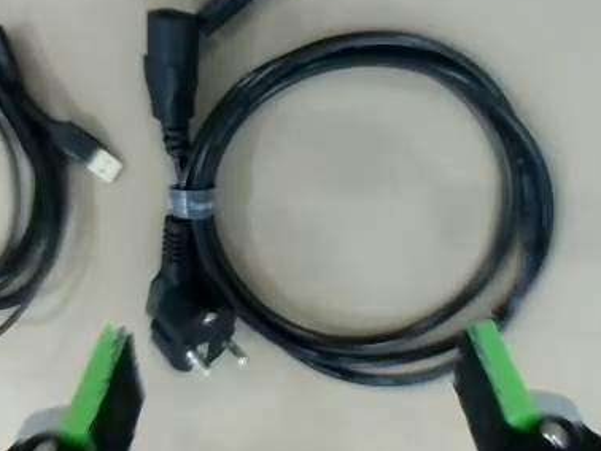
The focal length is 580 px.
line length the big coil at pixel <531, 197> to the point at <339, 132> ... 3.4 inches
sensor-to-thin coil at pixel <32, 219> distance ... 10.2 inches
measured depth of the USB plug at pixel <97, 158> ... 9.9 inches
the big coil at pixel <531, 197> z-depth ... 8.9 inches
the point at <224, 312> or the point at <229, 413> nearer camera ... the point at <224, 312>
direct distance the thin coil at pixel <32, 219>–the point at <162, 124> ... 3.4 inches
